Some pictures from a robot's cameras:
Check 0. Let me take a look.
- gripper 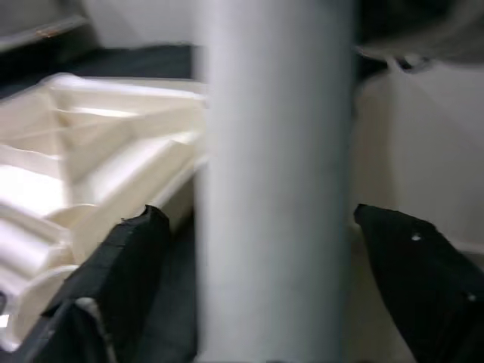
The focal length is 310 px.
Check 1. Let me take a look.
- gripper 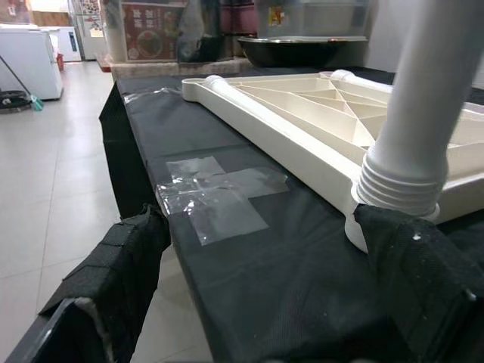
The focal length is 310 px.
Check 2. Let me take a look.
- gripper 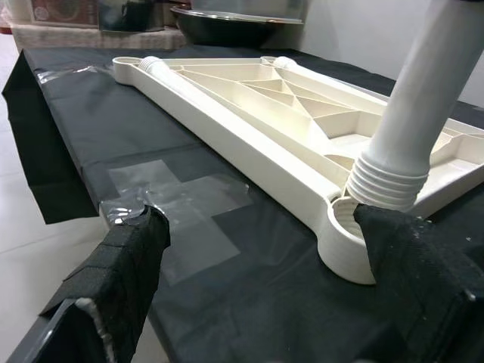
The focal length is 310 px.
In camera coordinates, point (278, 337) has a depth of 16.6 centimetres.
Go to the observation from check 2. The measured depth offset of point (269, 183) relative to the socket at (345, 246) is 8.2 centimetres.
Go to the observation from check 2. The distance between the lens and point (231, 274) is 20.1 centimetres.
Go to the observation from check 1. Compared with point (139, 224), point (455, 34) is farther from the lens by 5.8 centimetres.
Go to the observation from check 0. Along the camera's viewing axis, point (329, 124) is 6.3 centimetres out.
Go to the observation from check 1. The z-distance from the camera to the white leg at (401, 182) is 17.8 centimetres.
